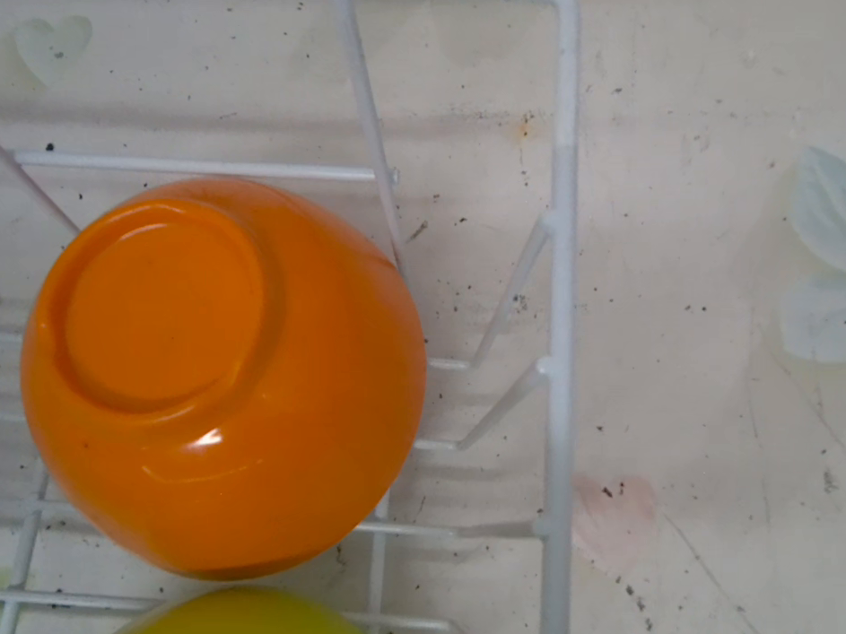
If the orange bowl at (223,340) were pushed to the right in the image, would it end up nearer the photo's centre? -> yes
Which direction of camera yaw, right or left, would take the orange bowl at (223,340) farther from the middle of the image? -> right
